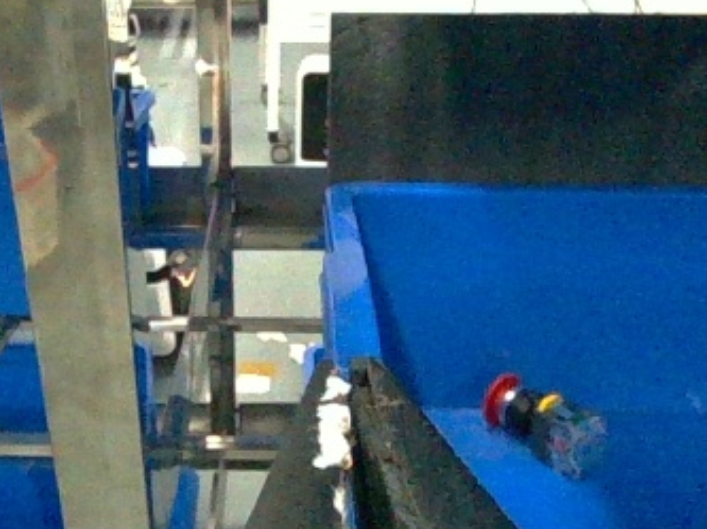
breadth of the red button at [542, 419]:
39 mm
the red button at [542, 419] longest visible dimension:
75 mm
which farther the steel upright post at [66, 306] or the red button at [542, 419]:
The red button
